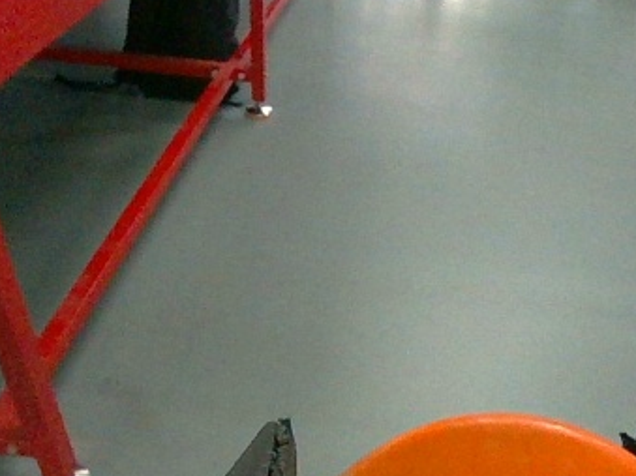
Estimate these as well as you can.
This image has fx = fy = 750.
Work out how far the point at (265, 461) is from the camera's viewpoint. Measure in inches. 3.0
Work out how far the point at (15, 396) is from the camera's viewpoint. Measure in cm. 109.5
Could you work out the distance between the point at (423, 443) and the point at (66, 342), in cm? 139.5
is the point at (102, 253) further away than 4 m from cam no
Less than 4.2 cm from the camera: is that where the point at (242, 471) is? no
